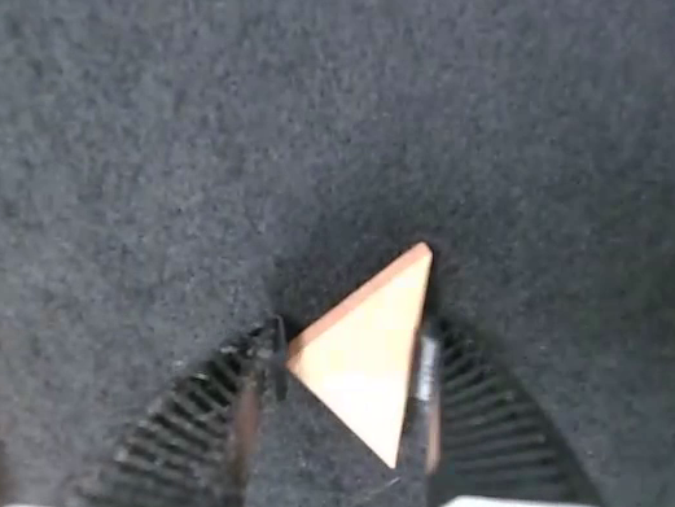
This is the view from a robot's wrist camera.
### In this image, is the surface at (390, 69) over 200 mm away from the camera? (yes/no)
no

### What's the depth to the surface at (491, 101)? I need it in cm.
10.5 cm

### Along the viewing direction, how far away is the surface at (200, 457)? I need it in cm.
8.9 cm

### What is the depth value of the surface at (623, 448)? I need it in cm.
13.2 cm

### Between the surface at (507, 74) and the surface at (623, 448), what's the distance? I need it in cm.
8.6 cm

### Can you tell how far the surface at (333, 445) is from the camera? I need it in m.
0.132 m

